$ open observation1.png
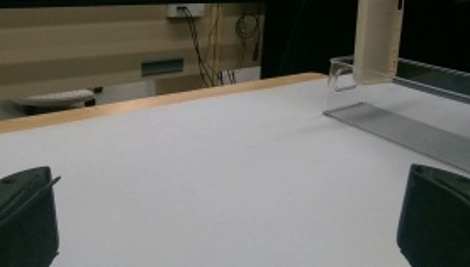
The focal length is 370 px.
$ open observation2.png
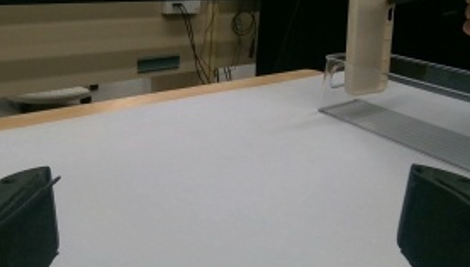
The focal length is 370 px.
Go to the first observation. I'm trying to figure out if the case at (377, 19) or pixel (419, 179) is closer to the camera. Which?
Should be pixel (419, 179).
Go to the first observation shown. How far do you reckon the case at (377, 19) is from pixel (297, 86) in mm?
That's roughly 182 mm.
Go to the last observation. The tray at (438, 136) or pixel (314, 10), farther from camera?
That's pixel (314, 10).
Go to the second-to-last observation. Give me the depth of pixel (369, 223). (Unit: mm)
It's 295 mm away.
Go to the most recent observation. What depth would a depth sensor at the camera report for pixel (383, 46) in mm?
Around 513 mm.
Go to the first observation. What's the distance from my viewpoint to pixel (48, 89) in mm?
Roughly 1374 mm from the viewpoint.
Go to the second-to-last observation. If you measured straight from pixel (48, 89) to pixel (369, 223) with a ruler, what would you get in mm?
~1385 mm
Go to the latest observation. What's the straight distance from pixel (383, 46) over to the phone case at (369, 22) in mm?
The distance is about 42 mm.
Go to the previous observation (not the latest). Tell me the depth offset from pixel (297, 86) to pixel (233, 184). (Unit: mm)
Approximately -315 mm.
